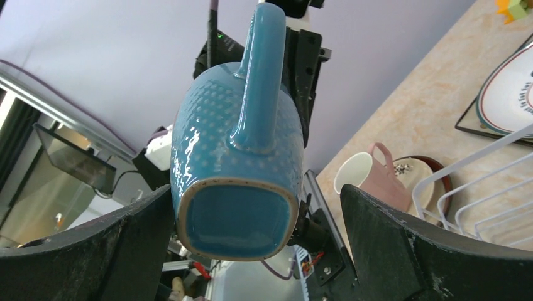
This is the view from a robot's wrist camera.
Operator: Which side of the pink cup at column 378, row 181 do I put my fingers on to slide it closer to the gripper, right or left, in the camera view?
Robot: right
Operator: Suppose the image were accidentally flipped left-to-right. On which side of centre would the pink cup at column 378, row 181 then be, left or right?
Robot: left
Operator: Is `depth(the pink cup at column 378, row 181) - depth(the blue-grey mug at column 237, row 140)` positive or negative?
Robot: positive
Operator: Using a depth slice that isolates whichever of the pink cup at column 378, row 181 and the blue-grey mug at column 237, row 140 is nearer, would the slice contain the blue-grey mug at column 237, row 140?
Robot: yes
